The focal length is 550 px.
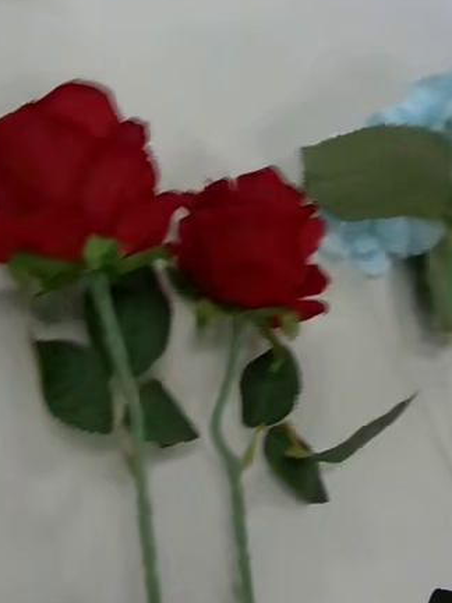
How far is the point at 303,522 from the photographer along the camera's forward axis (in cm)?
29.5

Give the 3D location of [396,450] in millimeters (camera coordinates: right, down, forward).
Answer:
(111, 98, 362)

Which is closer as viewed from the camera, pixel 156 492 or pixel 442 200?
pixel 156 492

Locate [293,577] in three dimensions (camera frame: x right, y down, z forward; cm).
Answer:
(3.6, 14.5, 28.1)

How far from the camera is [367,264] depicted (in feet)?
1.266

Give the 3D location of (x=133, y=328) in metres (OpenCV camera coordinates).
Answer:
(-0.041, 0.012, 0.237)

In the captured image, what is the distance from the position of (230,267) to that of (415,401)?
20.7 cm

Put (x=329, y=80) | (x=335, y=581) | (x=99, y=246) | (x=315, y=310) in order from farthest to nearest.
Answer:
(x=329, y=80) > (x=335, y=581) > (x=315, y=310) > (x=99, y=246)

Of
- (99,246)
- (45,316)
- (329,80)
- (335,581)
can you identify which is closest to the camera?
(99,246)

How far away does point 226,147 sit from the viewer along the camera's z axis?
0.340m

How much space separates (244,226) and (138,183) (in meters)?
0.060

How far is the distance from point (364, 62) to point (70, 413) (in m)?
0.398

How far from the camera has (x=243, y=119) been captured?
14.07 inches

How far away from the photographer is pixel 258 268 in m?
0.250

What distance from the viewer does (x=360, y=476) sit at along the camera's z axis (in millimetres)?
333

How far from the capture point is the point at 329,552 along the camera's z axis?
30.1 cm

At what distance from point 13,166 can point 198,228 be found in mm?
88

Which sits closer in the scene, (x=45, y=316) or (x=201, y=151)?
(x=45, y=316)

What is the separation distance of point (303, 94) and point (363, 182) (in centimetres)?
11.8

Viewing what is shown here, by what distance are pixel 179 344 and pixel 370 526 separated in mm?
166

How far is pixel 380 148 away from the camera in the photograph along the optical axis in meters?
0.304

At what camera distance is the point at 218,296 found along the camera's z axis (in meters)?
0.266

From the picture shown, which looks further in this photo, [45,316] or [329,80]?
[329,80]
